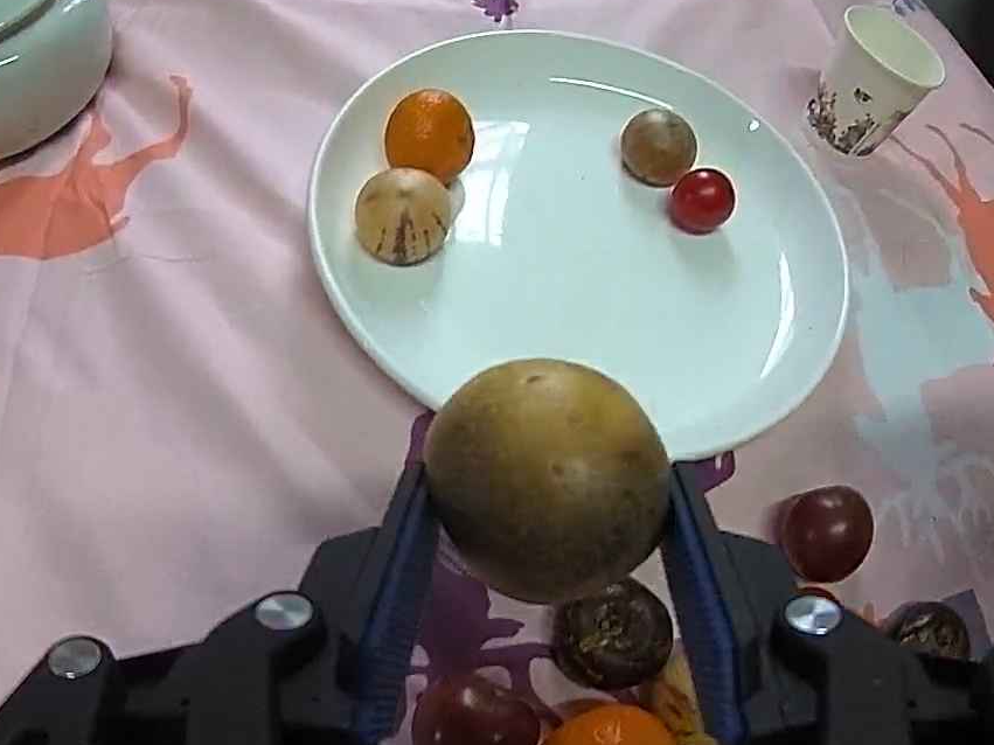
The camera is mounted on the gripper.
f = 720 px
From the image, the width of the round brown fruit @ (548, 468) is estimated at 36 mm.
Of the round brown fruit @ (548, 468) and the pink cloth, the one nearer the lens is the round brown fruit.
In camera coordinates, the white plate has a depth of 338 mm.
